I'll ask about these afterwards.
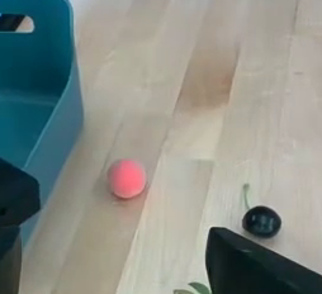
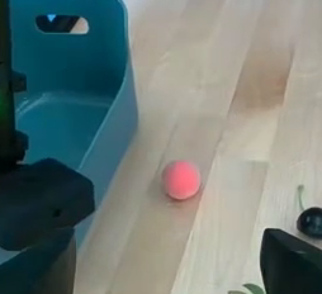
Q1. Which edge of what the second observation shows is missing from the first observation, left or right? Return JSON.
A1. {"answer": "left"}

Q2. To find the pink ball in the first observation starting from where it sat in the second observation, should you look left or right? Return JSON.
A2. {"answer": "left"}

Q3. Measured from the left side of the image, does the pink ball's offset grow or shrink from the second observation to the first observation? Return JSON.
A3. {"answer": "shrink"}

